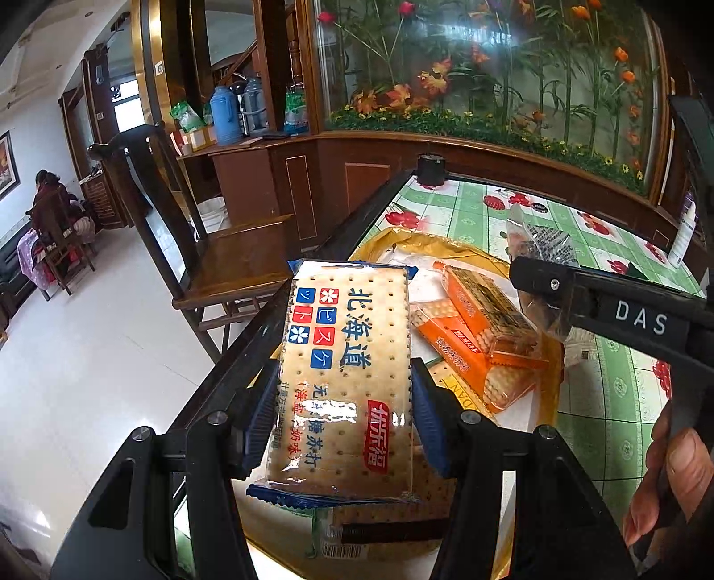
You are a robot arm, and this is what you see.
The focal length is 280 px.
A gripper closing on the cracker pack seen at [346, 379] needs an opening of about 2.1 inches.
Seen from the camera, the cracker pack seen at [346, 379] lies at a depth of 4.1 inches.
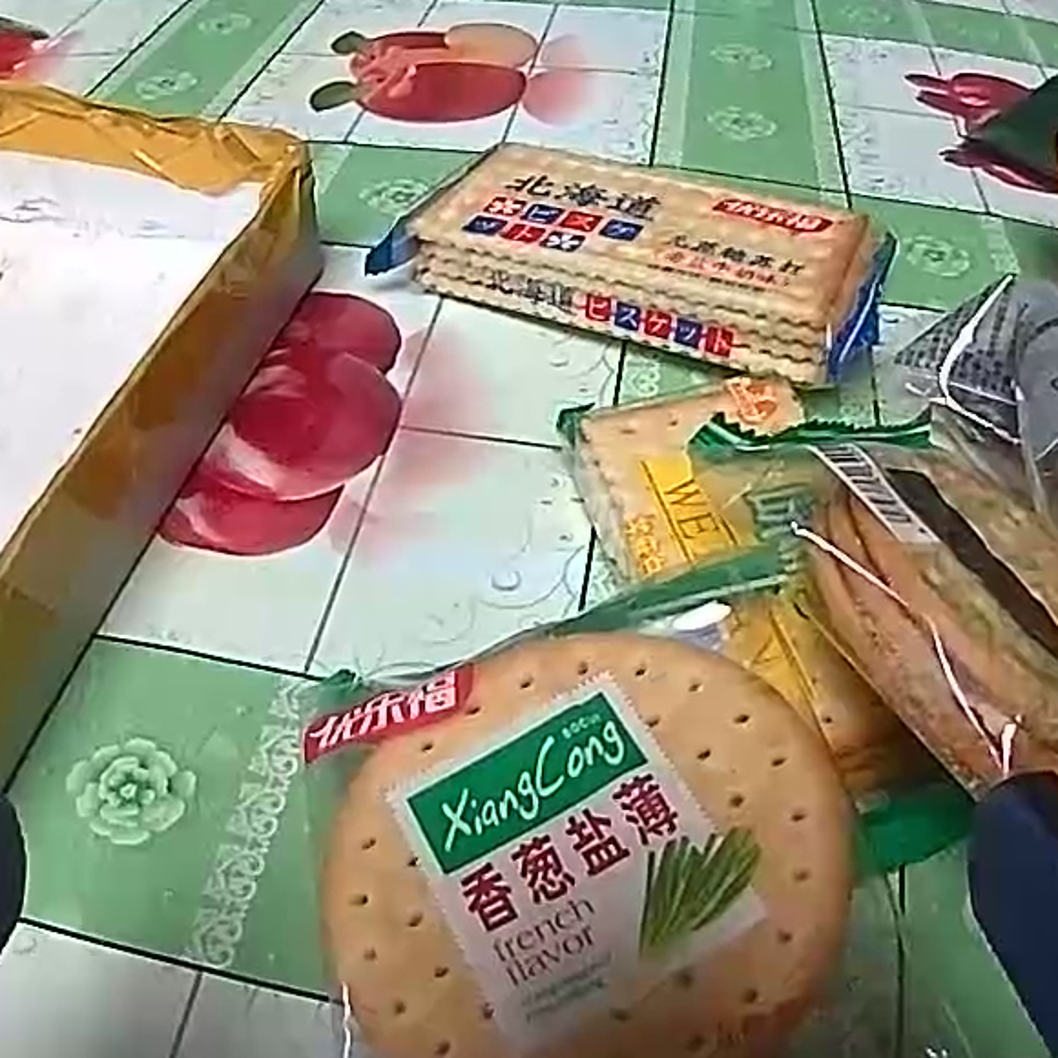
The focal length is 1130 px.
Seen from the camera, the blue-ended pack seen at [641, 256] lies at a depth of 10.1 inches.
